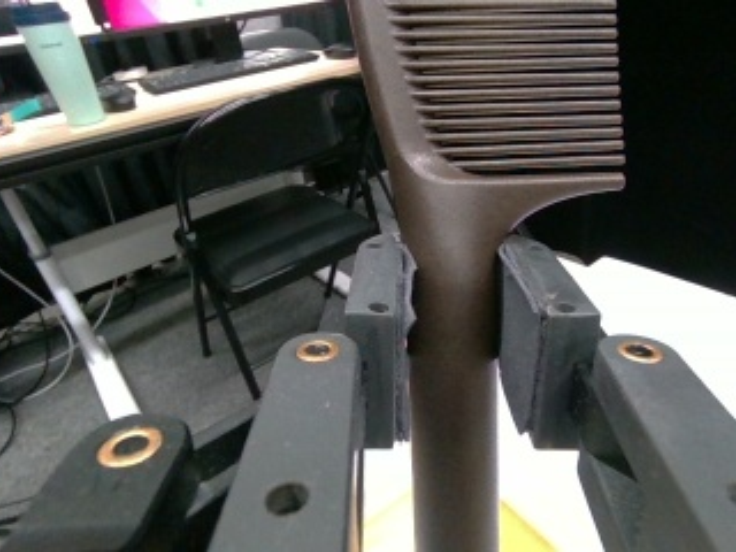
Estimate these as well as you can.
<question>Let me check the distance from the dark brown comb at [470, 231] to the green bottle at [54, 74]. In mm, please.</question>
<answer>1067mm</answer>
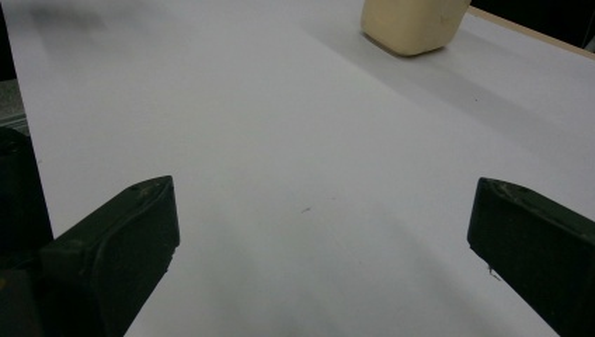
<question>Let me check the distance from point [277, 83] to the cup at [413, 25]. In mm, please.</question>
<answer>139mm</answer>
